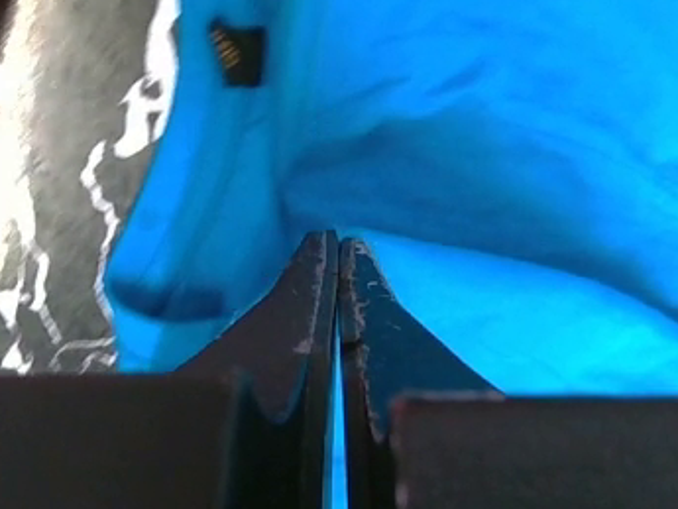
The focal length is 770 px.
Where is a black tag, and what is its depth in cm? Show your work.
Pixel: (240, 44)
Edge pixels: (236, 28), (236, 85)
Size in pixels = 85 - 28 = 57 px
Actual size ≈ 1.6 cm
Distance = focal length · actual size / size in pixels = 770 · 1.6 / 57 = 21.6 cm
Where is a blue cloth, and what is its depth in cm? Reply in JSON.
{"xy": [637, 122], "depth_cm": 24.1}
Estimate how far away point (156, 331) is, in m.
0.227
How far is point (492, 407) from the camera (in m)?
0.037
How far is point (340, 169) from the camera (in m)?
0.226
